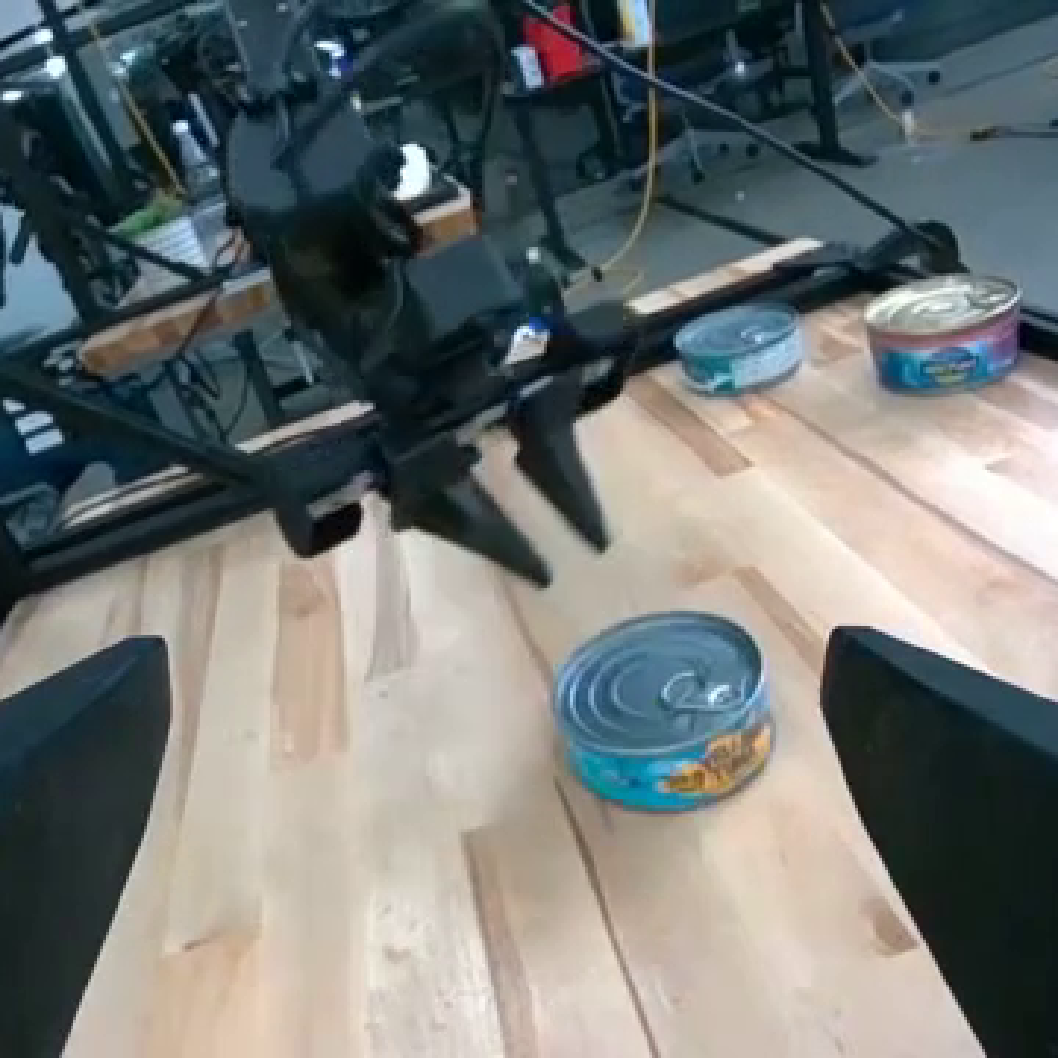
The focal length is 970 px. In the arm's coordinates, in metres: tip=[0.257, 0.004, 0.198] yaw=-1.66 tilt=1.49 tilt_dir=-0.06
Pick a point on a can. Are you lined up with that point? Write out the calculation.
Can: at (659, 692)
Where the gripper would land, going straight down: below the image
Error right in the image ≈ 0.016 m
Error up in the image ≈ 0.216 m
Image right, in the arm's axes = (cos(yaw), sin(yaw)) = (cos(-1.66), sin(-1.66)) = (-0.089, -0.996)
Image up, in the arm's axes = (-sin(yaw), cos(yaw)) = (0.996, -0.089)
Move = error right × image right + error up × image up = 0.016 × (-0.089, -0.996) + 0.216 × (0.996, -0.089) = (0.214, -0.035) m
Target = tip + move = (0.257, 0.004) + (0.214, -0.035) = (0.471, -0.031) m
Length of the move = √(0.214² + (-0.035)²) = 0.217 m
Lined up (within 0.02 m)? 0.217 ≥ 0.02, so no
